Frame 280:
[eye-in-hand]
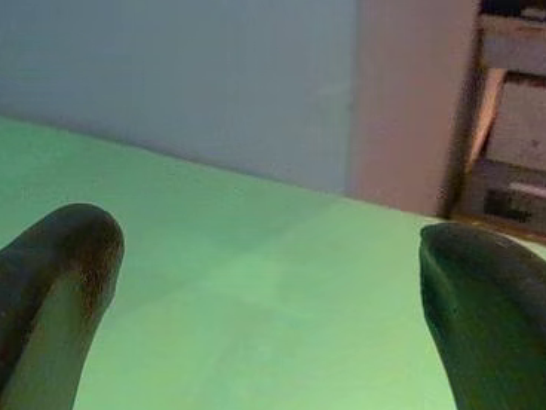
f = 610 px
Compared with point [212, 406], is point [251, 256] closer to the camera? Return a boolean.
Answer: False
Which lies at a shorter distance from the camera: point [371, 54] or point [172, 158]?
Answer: The closer one is point [371, 54].
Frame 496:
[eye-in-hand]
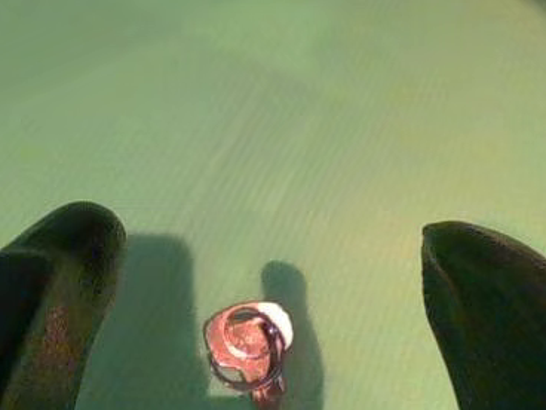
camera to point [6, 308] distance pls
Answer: Close to 0.066 m.
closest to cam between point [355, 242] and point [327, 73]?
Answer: That's point [355, 242].
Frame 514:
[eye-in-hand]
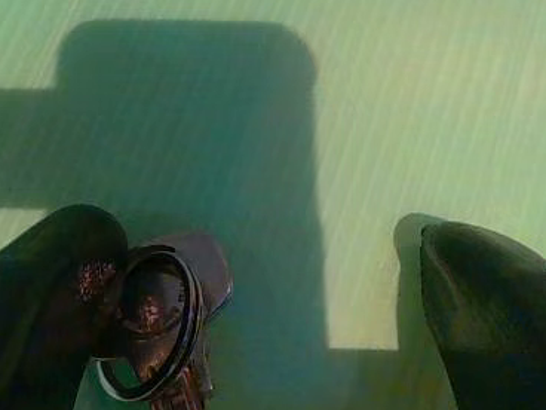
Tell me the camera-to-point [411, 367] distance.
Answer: About 0.105 m from the camera.
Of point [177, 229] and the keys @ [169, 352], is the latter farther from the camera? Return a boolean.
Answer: False
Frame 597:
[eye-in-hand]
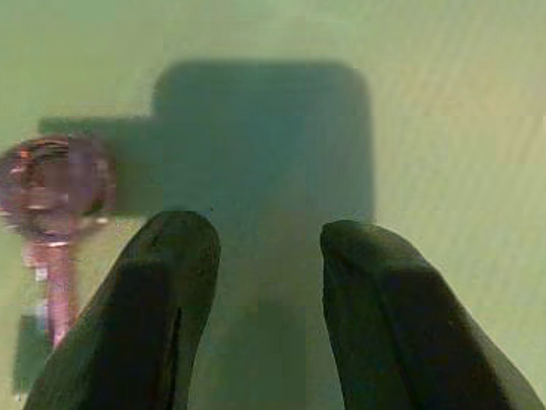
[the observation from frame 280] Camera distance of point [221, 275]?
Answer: Around 0.378 m.
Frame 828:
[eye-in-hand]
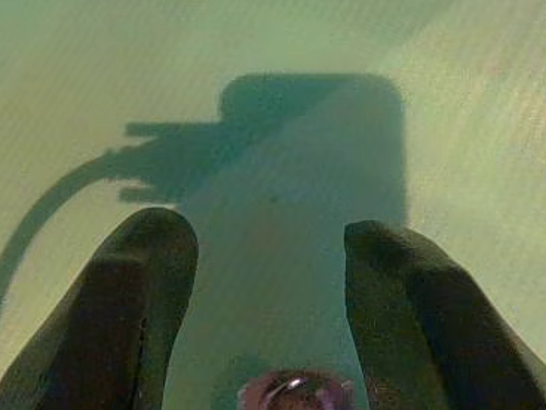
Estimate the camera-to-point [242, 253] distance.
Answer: About 0.130 m from the camera.
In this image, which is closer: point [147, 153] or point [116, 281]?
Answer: Point [116, 281], it seems.
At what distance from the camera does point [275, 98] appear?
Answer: Approximately 0.141 m.
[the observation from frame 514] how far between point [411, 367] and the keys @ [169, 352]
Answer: Just about 0.041 m.
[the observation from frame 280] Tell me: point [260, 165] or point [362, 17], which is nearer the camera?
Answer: Point [362, 17] is the nearer one.
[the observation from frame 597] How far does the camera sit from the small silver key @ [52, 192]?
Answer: Looks like 0.110 m.
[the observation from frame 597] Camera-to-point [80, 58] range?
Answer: 0.119 m.
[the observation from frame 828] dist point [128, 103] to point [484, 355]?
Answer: Estimated: 0.104 m.
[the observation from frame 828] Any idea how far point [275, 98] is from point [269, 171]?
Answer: ~0.018 m
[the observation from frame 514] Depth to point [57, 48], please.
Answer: Estimated at 0.115 m.
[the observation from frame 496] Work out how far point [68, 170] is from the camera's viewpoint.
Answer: Looks like 0.174 m.
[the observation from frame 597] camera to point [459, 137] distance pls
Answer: I'd say 0.116 m.
